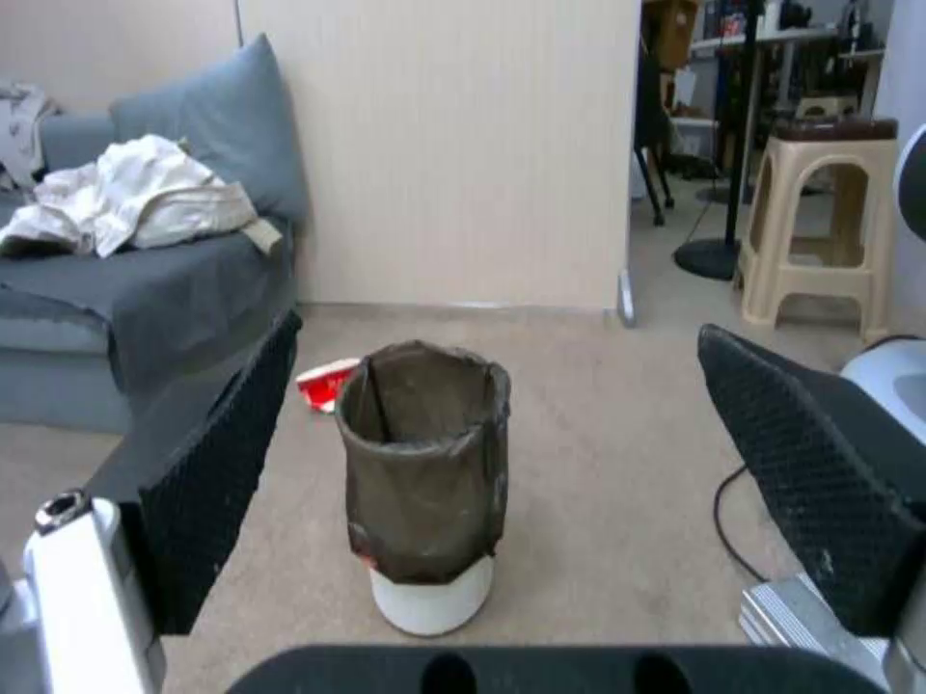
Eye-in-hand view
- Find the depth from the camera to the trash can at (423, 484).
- roughly 0.583 m
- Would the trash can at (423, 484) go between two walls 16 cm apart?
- nope
